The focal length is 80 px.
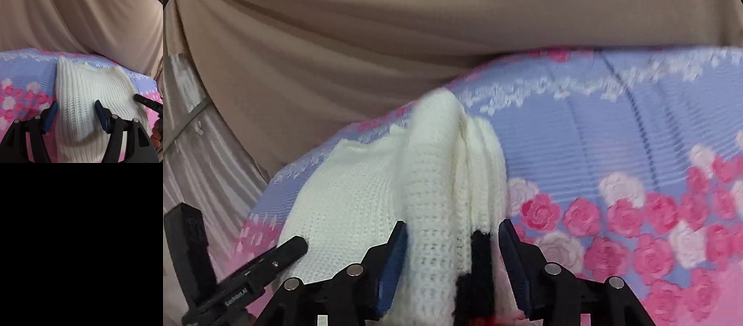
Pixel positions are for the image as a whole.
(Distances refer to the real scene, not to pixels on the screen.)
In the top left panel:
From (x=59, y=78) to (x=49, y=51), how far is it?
26.5 centimetres

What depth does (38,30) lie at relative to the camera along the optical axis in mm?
246

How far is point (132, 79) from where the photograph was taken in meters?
0.352

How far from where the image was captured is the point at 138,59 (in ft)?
1.242

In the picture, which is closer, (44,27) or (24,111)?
(24,111)

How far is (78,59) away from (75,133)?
27.1cm

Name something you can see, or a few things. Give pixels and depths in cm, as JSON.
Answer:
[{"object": "floral bedspread", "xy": [13, 75], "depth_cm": 14.8}, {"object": "white knit sweater", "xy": [88, 87], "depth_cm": 14.7}]

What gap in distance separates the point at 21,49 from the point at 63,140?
0.432 meters

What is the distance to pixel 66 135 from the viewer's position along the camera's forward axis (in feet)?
0.296

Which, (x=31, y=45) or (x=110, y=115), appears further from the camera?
(x=31, y=45)

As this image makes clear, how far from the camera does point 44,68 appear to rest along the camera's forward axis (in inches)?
8.03

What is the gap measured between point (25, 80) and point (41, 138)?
164 millimetres

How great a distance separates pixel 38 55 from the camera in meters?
0.240

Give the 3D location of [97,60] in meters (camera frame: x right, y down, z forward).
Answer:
(0.074, -0.098, 0.345)

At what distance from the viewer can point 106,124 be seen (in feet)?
0.237

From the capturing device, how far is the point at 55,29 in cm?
26.2

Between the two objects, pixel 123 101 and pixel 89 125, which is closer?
pixel 89 125

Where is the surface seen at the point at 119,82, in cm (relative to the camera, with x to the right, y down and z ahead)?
(10.0, 0.3, 18.3)
